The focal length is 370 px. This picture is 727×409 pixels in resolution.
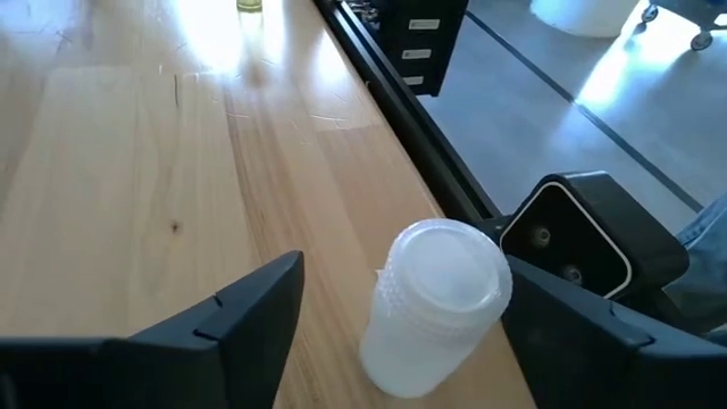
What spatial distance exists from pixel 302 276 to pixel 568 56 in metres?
2.87

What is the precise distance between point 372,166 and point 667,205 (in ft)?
6.07

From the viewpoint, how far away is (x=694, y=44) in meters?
2.70

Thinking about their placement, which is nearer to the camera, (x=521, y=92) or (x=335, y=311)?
(x=335, y=311)

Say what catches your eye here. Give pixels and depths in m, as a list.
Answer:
- white medicine bottle [437,307]: 0.088 m

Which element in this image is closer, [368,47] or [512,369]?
[512,369]

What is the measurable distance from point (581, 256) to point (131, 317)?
16.3 centimetres

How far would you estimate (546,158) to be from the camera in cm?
164.7

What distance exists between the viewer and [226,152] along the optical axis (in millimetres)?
199

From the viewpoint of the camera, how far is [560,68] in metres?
2.26

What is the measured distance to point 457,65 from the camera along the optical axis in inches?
83.39

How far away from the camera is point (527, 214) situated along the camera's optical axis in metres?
0.15

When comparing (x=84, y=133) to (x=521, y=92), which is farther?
(x=521, y=92)

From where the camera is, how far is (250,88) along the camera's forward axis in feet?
0.80

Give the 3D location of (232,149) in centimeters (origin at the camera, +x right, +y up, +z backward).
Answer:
(-7.3, 3.2, -20.1)

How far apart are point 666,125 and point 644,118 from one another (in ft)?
0.37

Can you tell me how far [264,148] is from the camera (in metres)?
0.20

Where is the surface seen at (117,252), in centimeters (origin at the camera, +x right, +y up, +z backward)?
(-10.3, -1.8, -15.0)
